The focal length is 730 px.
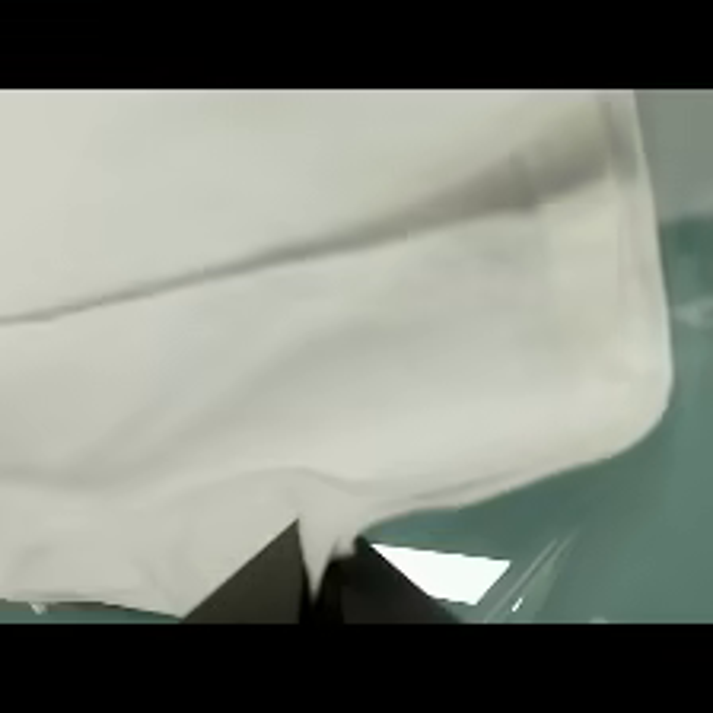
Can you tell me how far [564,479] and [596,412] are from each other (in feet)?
0.082

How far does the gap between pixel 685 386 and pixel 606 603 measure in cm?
7.9

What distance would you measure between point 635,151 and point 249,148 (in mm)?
120

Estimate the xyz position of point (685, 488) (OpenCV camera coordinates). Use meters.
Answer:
(0.102, 0.025, 0.198)

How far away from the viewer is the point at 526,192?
0.650 ft

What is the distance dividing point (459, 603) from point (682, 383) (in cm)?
11.2

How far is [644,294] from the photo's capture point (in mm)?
189

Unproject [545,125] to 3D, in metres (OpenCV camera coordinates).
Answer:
(0.060, -0.069, 0.186)

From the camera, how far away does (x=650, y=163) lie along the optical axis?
17.5 centimetres

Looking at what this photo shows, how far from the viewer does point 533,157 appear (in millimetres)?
192

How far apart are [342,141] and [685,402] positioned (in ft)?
0.398

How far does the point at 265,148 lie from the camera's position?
0.237m

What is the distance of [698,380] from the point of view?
18.4 centimetres

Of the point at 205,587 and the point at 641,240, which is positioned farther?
the point at 205,587

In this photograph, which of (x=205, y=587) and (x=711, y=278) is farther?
(x=205, y=587)

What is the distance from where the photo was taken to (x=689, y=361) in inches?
7.26

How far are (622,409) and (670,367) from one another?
0.063ft

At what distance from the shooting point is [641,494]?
0.208 m

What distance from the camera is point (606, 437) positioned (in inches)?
8.26

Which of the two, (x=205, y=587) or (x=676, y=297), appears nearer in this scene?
(x=676, y=297)

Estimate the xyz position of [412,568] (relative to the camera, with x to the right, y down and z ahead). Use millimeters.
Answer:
(37, 62, 262)
